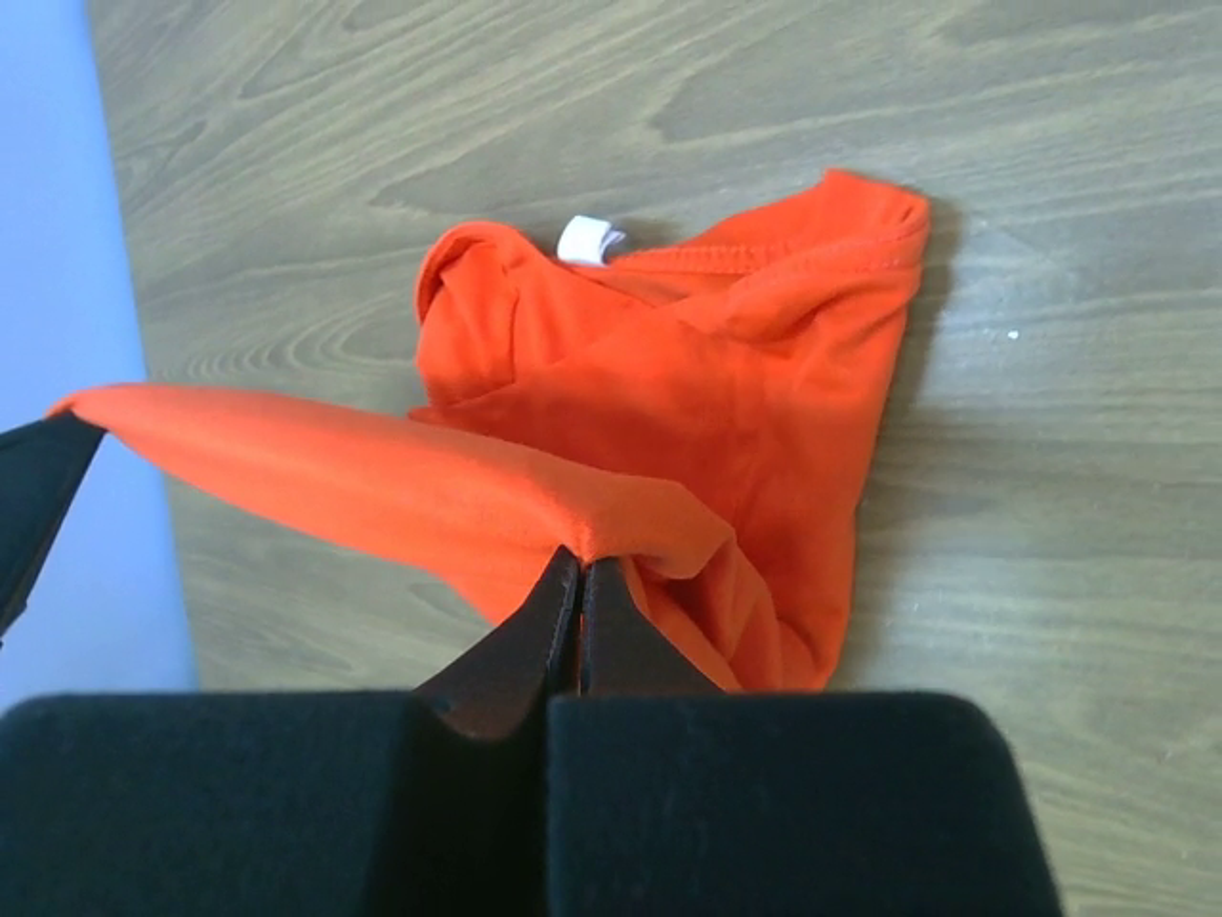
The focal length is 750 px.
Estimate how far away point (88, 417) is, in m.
0.253
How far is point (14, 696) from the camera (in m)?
0.628
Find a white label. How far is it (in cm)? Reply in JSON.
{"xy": [587, 237], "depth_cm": 29.6}
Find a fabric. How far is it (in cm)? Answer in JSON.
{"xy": [669, 409], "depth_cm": 27.2}
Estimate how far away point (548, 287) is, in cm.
31.0
